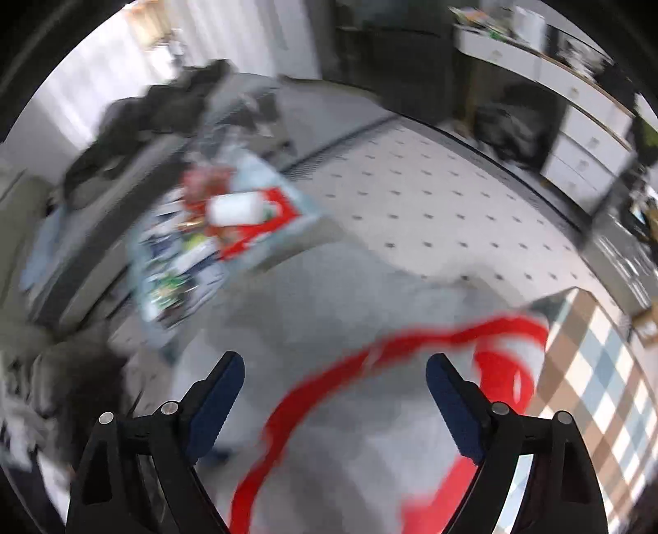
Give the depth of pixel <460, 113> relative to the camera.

106.0 cm

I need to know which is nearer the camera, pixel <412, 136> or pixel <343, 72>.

Pixel <412, 136>

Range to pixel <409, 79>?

101.4 cm

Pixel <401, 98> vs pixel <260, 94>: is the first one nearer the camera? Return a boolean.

False

